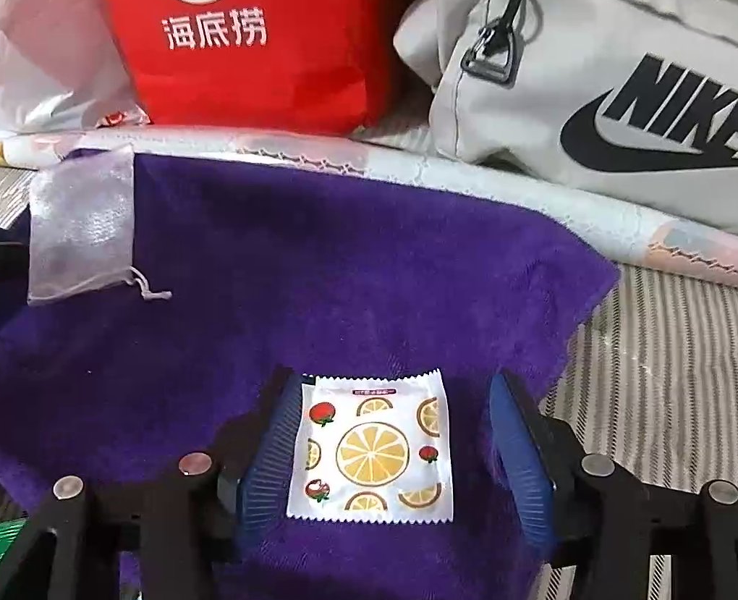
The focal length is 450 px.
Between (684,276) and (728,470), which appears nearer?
(728,470)

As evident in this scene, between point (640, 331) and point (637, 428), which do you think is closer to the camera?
point (637, 428)

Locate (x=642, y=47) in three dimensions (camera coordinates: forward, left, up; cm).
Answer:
(16.8, -13.8, 12.6)

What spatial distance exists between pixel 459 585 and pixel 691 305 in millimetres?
198

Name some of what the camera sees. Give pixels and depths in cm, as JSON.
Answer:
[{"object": "striped mattress", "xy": [713, 409], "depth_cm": 17.2}, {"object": "grey Nike pouch bag", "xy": [640, 61], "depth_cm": 17.2}]

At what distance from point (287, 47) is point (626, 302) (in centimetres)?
26.4

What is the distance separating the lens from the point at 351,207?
230 millimetres

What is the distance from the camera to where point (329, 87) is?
280 millimetres

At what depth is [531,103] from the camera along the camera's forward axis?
0.213 meters

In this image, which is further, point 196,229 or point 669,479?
point 196,229

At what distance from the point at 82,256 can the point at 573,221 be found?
28.5 centimetres

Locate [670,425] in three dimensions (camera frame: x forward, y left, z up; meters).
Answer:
(0.173, -0.143, -0.064)

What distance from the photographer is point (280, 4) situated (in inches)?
9.24

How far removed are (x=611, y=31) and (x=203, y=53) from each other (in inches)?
10.77

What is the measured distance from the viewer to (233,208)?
9.87 inches

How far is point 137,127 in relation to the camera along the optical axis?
29.2cm

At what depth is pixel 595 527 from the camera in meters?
0.063

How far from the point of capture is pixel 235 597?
0.453 ft
